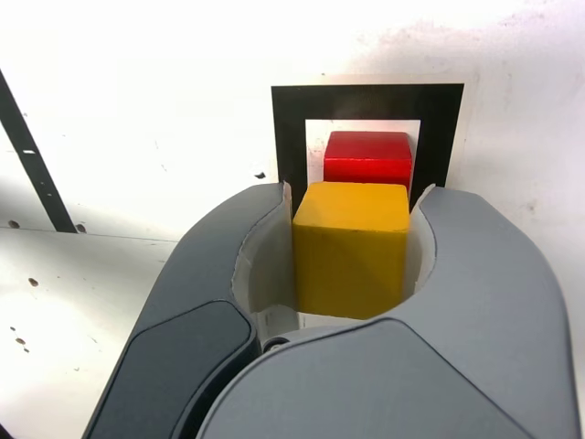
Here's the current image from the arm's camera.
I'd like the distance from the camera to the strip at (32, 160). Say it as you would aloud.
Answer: twenty-five centimetres
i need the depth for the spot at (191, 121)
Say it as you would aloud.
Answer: twenty-one centimetres
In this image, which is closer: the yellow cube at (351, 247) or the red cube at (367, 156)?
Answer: the yellow cube
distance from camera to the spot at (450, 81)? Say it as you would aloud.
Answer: seventeen centimetres
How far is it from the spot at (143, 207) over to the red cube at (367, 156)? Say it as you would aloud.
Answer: seventeen centimetres
